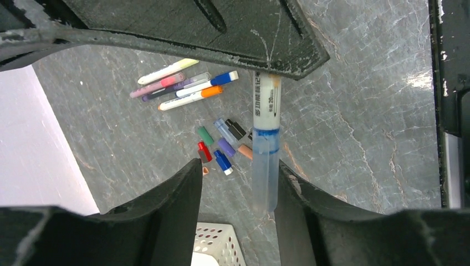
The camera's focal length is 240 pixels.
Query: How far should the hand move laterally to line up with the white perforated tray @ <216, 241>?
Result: 0.034 meters left
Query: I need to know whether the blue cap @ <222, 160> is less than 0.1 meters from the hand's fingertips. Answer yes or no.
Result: no
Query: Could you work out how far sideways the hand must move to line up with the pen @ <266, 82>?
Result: 0.012 meters right
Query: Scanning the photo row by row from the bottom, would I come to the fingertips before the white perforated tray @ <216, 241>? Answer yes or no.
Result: no
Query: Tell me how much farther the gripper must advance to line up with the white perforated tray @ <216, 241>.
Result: approximately 0.030 meters
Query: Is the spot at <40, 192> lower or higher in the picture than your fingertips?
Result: lower
